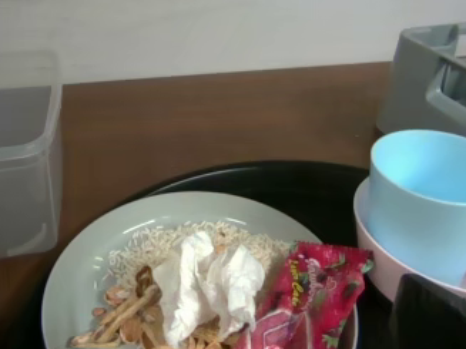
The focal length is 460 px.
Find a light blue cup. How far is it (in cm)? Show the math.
Location: (445, 180)
Edge pixels: (393, 256), (462, 137)
Apparent span = √((462 − 393)² + (256 − 137)²) = 138 px
Physical span ≈ 8.8 cm
Distance = focal length × physical span ÷ apparent span = 460 × 8.8 ÷ 138 = 29.3 cm
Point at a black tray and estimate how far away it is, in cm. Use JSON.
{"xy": [305, 188], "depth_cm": 39.6}
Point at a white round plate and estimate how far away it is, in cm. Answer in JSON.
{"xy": [74, 291], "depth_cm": 29.5}
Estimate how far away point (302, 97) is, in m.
0.562
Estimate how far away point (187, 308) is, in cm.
24.7
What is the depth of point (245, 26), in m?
0.609
